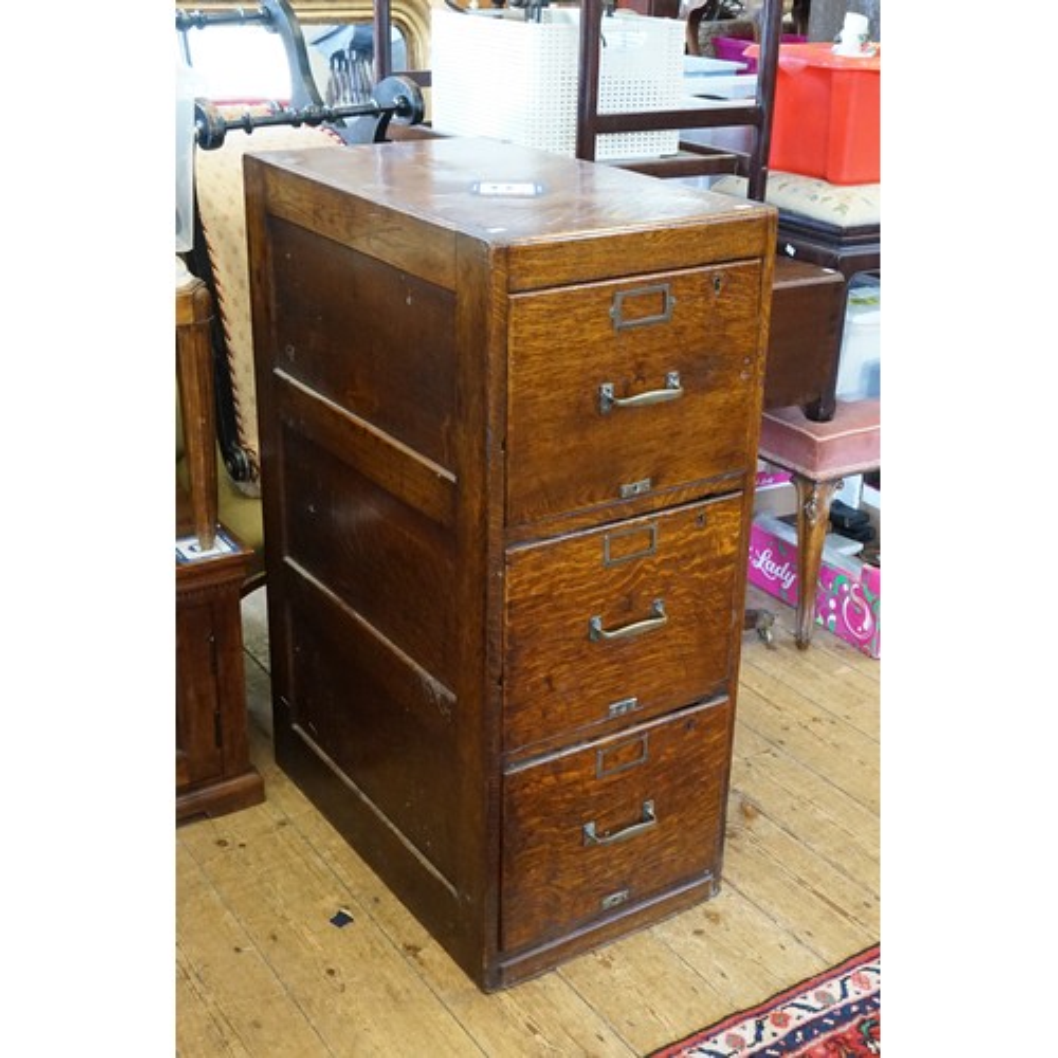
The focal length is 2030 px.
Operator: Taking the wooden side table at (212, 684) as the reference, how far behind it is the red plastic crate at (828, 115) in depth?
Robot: 0.47 m
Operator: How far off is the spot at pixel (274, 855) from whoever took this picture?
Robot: 3.02 m
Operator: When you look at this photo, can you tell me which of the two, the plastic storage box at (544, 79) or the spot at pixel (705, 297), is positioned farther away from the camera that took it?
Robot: the plastic storage box at (544, 79)
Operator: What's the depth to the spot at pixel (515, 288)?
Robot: 2.43 m
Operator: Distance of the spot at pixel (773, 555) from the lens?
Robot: 3.85 m
